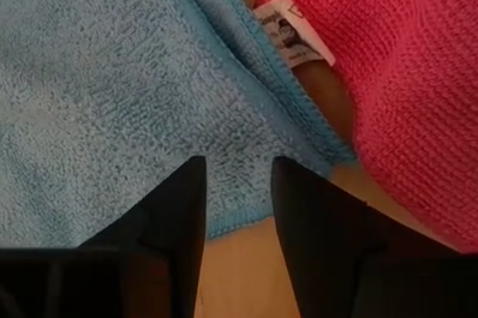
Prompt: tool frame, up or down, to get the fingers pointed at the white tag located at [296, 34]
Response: In the gripper's own frame, pointing straight at the white tag located at [296, 34] requires the gripper to move up.

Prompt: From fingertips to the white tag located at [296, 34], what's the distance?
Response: The straight-line distance between the gripper tips and the white tag located at [296, 34] is 0.047 meters.

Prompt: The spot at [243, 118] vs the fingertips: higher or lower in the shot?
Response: In the shot, the spot at [243, 118] appears higher than the fingertips.

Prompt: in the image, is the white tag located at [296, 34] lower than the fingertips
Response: No.

